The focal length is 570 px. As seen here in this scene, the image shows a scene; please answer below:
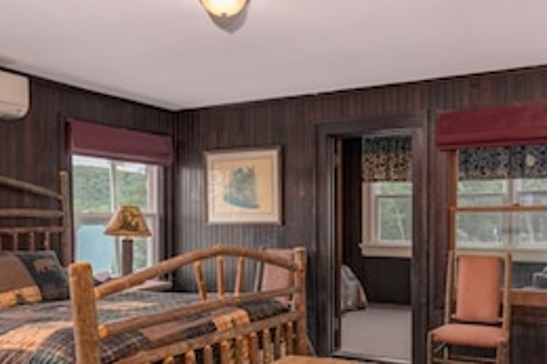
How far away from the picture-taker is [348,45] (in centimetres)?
385

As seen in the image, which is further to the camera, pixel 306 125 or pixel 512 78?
pixel 306 125

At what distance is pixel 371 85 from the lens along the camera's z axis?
4.97 metres

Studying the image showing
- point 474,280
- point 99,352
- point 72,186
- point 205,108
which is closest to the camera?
point 99,352

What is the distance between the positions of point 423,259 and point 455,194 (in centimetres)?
59

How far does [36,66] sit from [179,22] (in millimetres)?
1553

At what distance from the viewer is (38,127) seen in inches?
186

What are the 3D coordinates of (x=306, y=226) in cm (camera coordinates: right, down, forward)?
(32, 42, 527)

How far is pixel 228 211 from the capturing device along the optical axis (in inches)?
223

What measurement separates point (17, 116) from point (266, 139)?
2136mm

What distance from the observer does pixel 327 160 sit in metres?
5.19

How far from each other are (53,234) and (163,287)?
3.79 feet

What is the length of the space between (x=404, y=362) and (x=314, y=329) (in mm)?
857

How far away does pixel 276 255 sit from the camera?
11.3 ft

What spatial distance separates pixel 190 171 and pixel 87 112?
121 centimetres

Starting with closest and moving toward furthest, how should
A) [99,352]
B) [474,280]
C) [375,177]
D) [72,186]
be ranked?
[99,352] → [474,280] → [72,186] → [375,177]

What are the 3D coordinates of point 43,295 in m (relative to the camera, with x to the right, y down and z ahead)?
(-1.47, 0.74, 3.73)

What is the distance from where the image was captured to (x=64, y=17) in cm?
339

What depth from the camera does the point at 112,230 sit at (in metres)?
4.24

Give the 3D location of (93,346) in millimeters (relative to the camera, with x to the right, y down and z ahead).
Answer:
(-644, 600, 2074)

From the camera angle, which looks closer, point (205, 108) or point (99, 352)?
point (99, 352)

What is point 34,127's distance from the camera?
469cm
